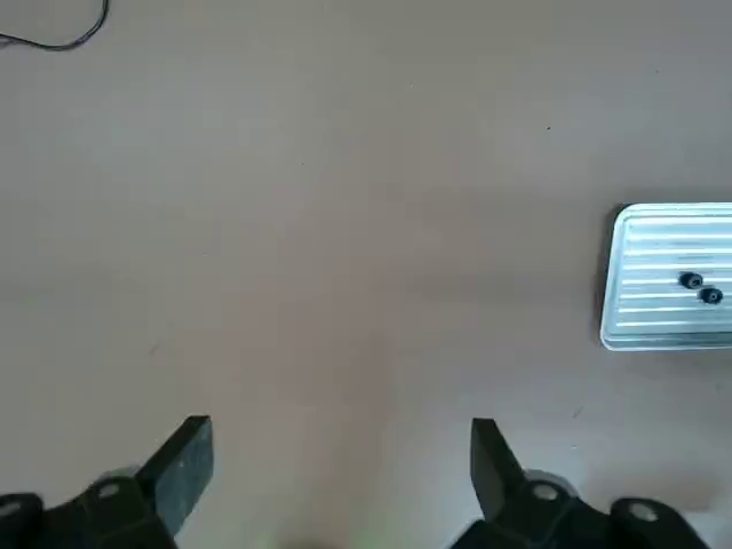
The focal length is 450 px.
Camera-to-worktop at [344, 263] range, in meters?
Maybe 0.570 m.
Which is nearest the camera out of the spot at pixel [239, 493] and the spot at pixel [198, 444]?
The spot at pixel [198, 444] is closer.
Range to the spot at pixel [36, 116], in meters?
Maybe 0.515 m.
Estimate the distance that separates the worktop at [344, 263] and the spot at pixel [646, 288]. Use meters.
Roughly 0.403 m.
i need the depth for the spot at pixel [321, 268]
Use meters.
0.571 m or so.
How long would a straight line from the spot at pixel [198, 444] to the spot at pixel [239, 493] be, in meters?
Roughly 0.605 m.
